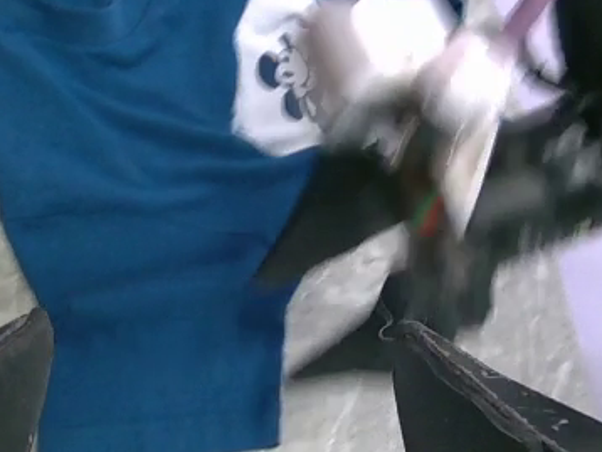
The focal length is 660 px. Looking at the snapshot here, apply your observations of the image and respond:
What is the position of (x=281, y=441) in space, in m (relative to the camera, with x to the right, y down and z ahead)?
(-0.013, 0.139, 0.420)

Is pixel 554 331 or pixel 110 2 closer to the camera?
pixel 110 2

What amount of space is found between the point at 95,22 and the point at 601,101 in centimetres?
28.6

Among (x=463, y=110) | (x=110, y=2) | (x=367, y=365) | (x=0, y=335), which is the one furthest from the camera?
(x=110, y=2)

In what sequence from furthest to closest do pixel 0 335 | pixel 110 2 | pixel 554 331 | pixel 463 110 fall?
1. pixel 554 331
2. pixel 110 2
3. pixel 463 110
4. pixel 0 335

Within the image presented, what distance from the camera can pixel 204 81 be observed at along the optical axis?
452 millimetres

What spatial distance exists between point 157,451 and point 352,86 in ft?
0.833

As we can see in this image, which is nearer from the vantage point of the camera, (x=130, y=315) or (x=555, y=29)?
(x=555, y=29)

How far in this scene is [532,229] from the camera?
0.249 m

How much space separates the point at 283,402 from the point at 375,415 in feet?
0.319

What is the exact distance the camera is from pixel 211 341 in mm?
396

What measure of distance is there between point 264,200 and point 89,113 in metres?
0.133

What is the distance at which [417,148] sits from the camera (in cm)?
20.1

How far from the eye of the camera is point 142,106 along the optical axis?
406mm

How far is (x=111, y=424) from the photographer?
1.105 ft

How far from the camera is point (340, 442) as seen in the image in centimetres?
46.0

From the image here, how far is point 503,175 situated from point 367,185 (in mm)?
55

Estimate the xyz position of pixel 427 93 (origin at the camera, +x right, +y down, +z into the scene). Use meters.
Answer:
(0.033, -0.035, 0.180)

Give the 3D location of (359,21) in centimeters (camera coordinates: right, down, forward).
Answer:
(1.6, -5.8, 19.1)

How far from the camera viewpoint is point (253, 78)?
49.3cm

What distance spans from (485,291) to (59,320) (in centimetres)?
21.1

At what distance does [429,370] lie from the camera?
121 mm

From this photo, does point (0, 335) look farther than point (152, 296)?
No
